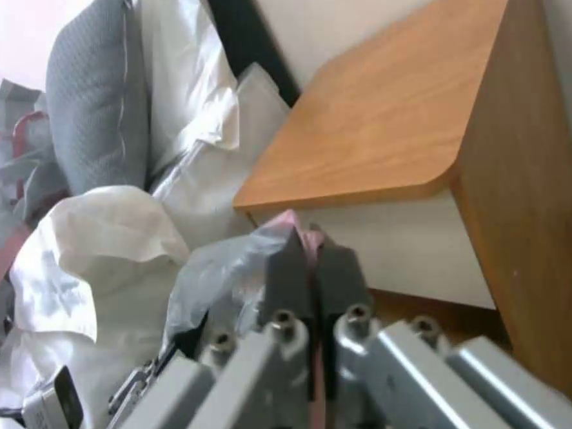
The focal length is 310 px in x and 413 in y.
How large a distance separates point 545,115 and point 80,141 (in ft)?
2.595

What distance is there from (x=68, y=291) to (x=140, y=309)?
10.9 cm

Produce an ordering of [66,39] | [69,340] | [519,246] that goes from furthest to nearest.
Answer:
1. [66,39]
2. [69,340]
3. [519,246]

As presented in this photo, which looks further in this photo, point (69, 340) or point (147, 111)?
point (147, 111)

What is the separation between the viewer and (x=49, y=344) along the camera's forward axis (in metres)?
0.453

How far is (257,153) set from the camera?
697 mm

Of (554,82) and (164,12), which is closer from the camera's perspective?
(554,82)

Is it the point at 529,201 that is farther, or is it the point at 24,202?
the point at 24,202

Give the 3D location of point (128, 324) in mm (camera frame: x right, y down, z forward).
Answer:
(-244, 128, 483)

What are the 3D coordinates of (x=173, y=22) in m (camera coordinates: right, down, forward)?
(-0.239, -0.303, 0.658)

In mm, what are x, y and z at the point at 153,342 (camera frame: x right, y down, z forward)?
(-212, 153, 499)

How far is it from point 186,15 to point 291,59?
0.824ft

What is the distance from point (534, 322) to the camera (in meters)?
0.392

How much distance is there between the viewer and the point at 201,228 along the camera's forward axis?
60.3cm

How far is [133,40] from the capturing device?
62.9 centimetres

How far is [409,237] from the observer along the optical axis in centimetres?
36.2

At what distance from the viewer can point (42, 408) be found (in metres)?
0.246

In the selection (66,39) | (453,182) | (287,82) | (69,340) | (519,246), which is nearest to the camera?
(453,182)

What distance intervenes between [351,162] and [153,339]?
369 millimetres

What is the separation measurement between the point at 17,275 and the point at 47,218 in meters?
0.144

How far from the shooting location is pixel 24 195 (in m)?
0.670

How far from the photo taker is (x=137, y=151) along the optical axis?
658mm

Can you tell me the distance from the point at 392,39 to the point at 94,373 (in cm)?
61.0
